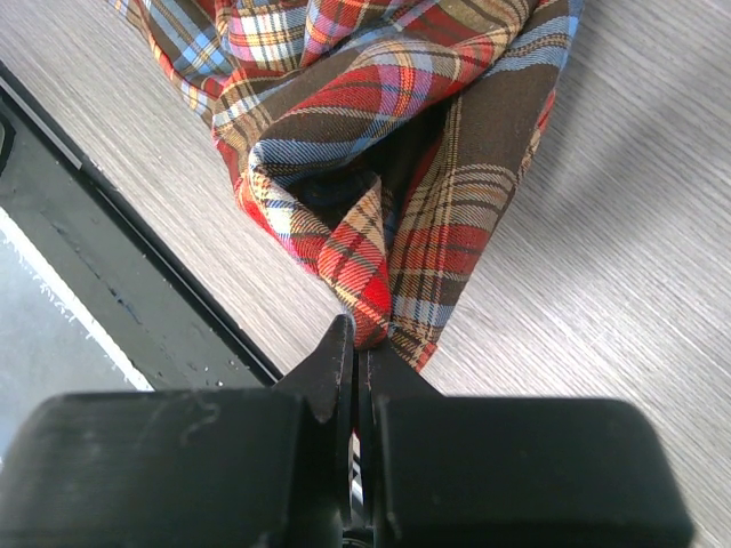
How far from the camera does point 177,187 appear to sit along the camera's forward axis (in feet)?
1.164

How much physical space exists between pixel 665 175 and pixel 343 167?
6.67 inches

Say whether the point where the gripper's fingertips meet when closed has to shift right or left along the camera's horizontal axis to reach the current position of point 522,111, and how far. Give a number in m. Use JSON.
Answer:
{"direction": "right", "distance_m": 0.060}

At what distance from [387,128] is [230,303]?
256 mm

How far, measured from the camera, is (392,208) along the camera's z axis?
0.166m

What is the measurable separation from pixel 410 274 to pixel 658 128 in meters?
0.158

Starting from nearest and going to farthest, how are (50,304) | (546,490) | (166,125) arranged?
(546,490)
(166,125)
(50,304)

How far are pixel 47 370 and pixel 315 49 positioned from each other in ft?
1.638

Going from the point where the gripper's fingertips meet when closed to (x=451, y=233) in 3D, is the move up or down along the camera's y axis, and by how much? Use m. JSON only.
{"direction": "up", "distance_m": 0.031}

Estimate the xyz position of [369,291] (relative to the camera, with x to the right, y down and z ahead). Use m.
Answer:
(0.001, 0.004, 0.109)

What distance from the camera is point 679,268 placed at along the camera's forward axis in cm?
22.1

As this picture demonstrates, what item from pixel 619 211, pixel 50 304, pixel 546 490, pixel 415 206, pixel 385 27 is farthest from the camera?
pixel 50 304

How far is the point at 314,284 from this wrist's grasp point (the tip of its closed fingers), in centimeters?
17.4

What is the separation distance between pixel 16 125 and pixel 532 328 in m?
0.497

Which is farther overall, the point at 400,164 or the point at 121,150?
the point at 121,150

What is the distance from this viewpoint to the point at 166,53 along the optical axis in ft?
0.964

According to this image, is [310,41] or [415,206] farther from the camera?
[310,41]

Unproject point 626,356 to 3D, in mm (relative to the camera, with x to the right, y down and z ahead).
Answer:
(141, 45, 241)

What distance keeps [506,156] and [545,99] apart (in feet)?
0.118

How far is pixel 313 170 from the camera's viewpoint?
5.17 inches

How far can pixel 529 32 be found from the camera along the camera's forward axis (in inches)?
6.89

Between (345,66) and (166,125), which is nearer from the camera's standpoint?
(345,66)

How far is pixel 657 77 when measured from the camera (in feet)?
0.679

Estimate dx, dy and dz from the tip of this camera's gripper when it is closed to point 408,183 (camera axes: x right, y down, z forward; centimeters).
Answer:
(1.8, -5.2, 2.2)

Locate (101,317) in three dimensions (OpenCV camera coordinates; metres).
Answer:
(-0.260, 0.043, 0.434)

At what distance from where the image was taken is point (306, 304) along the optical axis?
1.071 feet

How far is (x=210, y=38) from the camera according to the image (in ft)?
0.918
